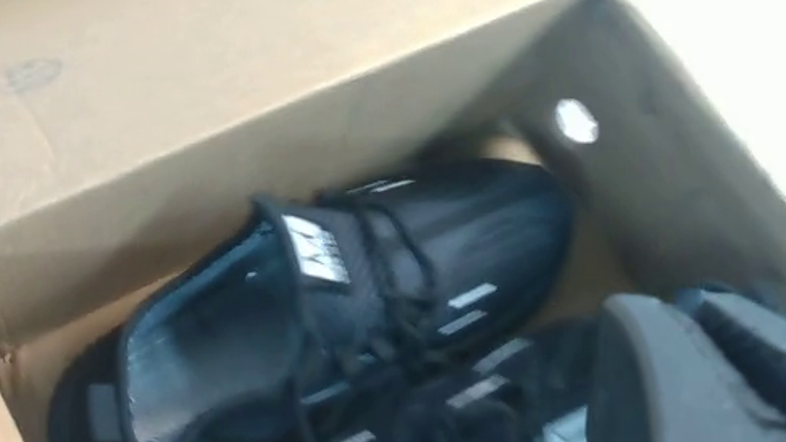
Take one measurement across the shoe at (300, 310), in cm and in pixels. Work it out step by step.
Physical size ≈ 9.5 cm
Edges: (247, 224), (361, 408)
Size in the image = sqrt((361 - 247)^2 + (408 - 224)^2) = 216 px
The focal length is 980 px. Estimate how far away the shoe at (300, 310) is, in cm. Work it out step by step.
Distance = focal length * physical size / size in the image = 980 * 9.5 / 216 = 43.1 cm
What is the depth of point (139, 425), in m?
0.377
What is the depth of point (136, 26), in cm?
47.3
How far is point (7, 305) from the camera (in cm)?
42.7
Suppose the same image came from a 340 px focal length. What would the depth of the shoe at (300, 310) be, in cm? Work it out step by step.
Distance = focal length * physical size / size in the image = 340 * 9.5 / 216 = 15.0 cm
